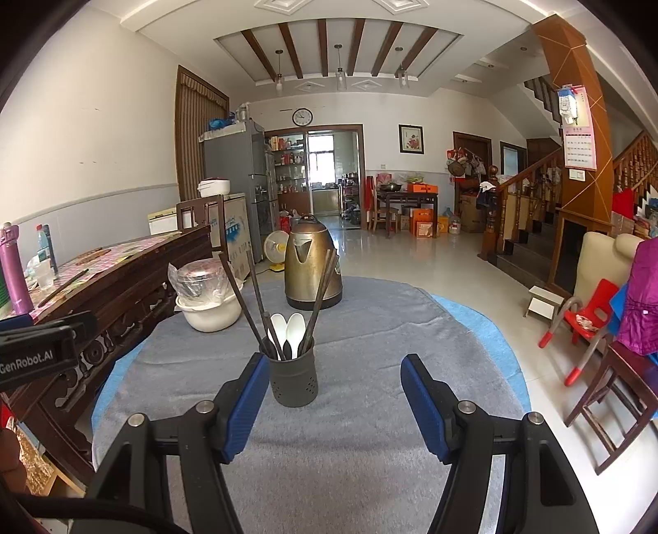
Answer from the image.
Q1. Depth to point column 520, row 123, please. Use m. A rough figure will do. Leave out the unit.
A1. 3.4

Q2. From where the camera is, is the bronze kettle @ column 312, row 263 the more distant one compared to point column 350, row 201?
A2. No

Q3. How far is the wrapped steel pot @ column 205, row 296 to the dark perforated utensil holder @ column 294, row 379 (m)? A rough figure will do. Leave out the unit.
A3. 0.3

